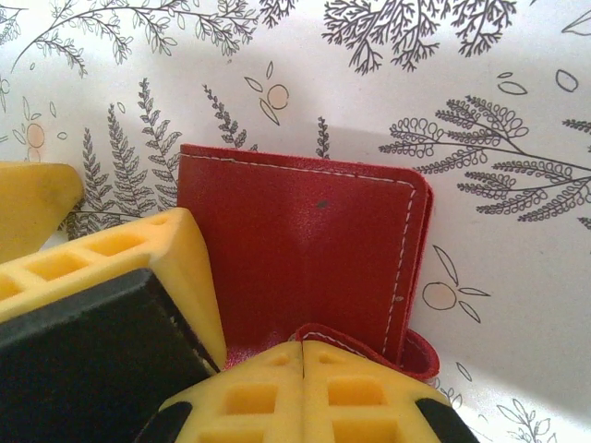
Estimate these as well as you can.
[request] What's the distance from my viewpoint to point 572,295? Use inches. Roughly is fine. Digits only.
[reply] 3
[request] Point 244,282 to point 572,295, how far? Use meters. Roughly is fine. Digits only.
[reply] 0.08
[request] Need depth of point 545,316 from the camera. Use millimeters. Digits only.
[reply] 86
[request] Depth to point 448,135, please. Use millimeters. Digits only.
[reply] 90
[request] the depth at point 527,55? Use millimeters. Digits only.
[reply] 81
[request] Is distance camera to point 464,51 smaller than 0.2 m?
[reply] Yes
